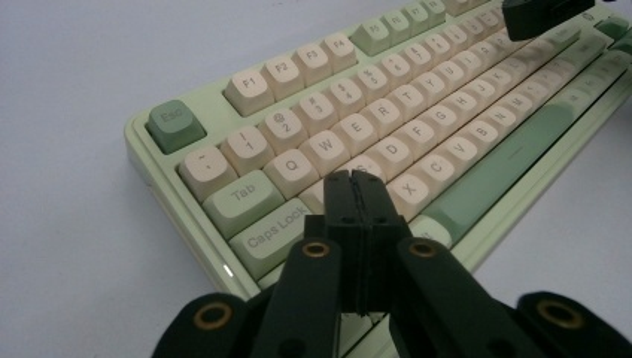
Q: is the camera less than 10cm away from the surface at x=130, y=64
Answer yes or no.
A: no
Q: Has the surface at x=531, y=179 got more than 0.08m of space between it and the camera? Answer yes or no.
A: yes
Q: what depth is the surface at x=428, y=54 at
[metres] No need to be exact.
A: That's 0.19m.
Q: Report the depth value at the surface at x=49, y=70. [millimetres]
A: Roughly 194mm from the viewpoint.
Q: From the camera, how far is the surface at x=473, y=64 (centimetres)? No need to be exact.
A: The depth is 19cm.
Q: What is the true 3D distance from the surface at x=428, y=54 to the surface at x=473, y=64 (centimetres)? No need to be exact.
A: Straight line: 3cm.
